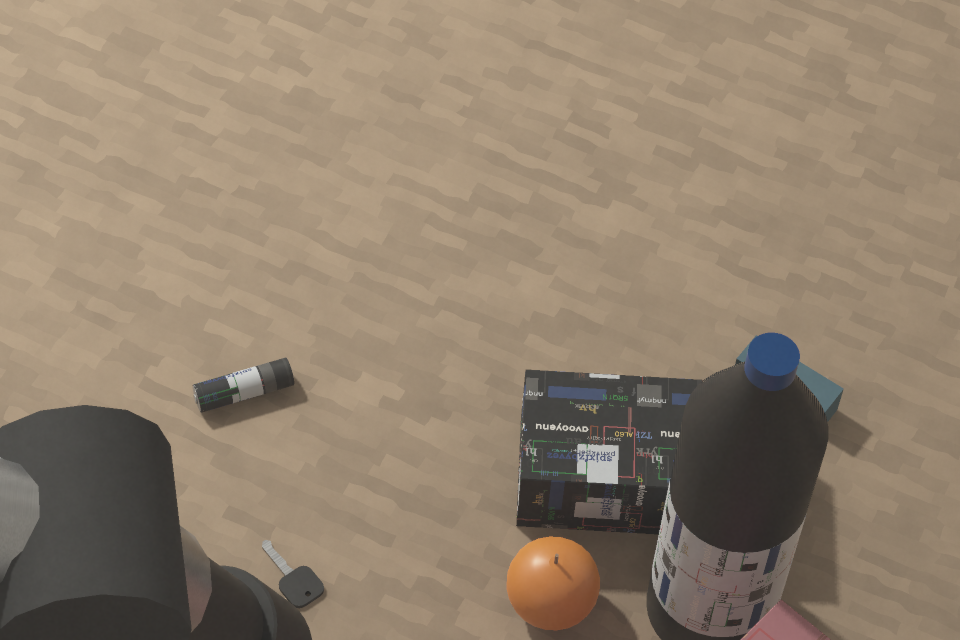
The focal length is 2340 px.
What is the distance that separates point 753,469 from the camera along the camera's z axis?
4.522 feet

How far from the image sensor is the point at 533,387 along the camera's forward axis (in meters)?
1.619

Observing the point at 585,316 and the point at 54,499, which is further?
the point at 585,316

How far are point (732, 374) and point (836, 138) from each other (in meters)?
0.509

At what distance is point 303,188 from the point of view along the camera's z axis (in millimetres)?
1791

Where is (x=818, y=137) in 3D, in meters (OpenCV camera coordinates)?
(0.266, -0.143, 1.837)

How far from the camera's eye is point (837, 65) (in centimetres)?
188.0

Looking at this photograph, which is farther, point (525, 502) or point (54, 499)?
point (525, 502)

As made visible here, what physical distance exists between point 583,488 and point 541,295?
0.208m

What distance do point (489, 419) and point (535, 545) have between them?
0.472 ft

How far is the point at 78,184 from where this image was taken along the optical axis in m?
1.785

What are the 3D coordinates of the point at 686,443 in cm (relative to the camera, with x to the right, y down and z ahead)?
(12.4, 7.4, 140.3)

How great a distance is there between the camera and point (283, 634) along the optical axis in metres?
1.219

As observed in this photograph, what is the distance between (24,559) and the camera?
1.042 meters

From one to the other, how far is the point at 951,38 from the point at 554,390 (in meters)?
0.516

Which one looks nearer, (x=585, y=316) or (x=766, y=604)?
(x=766, y=604)

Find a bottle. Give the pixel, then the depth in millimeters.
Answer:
(736,496), 1395 millimeters

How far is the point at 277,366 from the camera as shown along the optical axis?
1.673m

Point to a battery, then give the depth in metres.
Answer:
(243,385), 1.665 metres
